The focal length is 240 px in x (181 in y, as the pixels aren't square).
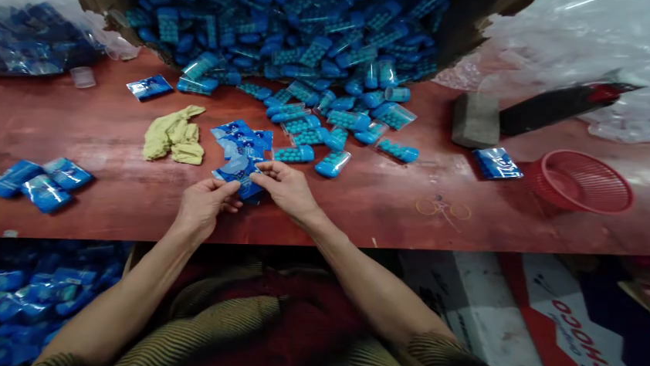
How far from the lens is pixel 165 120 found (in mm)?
333

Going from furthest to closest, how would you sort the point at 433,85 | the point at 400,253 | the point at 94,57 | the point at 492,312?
the point at 400,253
the point at 492,312
the point at 433,85
the point at 94,57

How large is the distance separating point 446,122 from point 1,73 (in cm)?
85.0

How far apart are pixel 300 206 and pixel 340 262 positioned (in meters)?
0.10

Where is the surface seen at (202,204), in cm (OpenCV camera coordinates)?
(-14.6, 3.6, 27.4)

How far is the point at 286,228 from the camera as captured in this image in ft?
1.23

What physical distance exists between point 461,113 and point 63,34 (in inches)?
30.55

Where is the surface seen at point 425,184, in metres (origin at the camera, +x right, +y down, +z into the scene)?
(0.161, -0.002, 0.486)

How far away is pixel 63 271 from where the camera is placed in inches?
14.64

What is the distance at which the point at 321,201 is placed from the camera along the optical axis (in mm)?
408

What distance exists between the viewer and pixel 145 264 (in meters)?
0.24

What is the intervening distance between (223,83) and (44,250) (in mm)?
573

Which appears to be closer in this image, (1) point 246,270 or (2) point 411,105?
(1) point 246,270

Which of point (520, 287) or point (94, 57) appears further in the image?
point (520, 287)

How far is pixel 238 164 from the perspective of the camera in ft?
1.04

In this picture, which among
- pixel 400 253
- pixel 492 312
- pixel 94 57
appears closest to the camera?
pixel 94 57

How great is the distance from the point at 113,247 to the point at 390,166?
57.3 centimetres

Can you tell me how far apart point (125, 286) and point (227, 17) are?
0.55m

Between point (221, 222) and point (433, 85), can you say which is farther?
point (433, 85)

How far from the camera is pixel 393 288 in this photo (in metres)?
0.33

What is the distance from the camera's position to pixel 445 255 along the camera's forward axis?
0.97 m

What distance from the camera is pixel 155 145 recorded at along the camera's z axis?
12.69 inches

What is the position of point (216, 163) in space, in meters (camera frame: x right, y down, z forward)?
(-0.176, -0.041, 0.368)
